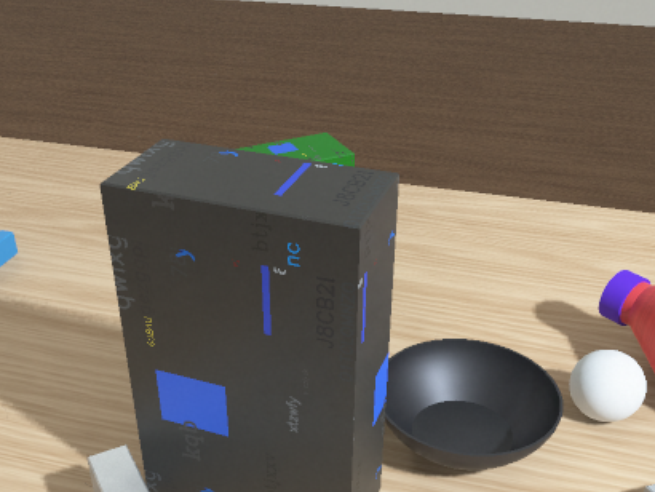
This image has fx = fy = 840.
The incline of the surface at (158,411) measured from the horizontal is 90 deg.
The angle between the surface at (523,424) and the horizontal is 44 deg.
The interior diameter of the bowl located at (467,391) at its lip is 9 centimeters.
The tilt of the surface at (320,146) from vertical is 90 deg.
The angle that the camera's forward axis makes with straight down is 61 deg.
